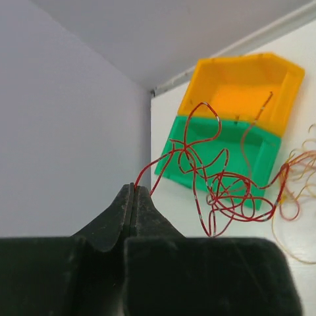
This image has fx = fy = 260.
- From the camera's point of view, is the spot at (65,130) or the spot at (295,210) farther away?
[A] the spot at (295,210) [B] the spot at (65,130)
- B
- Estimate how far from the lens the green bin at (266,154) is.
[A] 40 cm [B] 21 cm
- A
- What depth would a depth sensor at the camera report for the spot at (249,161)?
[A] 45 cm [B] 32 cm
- A
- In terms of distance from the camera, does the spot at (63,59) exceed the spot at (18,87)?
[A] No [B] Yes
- B
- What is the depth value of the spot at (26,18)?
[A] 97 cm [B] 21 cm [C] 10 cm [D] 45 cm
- D
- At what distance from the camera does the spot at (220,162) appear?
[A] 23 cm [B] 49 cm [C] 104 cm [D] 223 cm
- B
